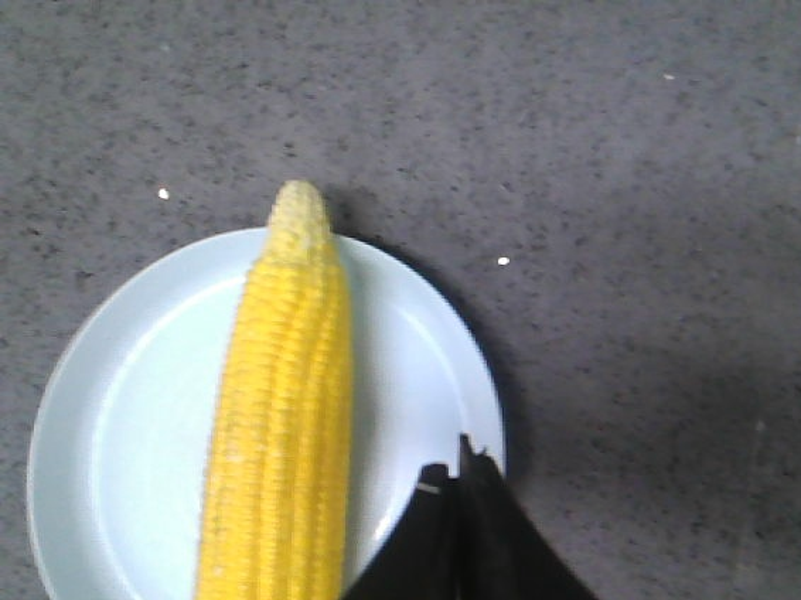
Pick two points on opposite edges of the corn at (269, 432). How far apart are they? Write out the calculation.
True size ≈ 4.5 cm
Edges: (214, 426), (349, 441)
Size in pixels = √((349 - 214)² + (441 - 426)²) = 136 px
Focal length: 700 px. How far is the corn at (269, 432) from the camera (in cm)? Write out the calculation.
Distance from the camera = focal length · true size / size in pixels = 700 · 4.5 / 136 = 23.2 cm
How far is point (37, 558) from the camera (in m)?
0.264
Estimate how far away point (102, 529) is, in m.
0.277
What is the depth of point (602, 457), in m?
0.265
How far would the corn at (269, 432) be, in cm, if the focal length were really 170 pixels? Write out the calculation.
Distance from the camera = focal length · true size / size in pixels = 170 · 4.5 / 136 = 5.6 cm
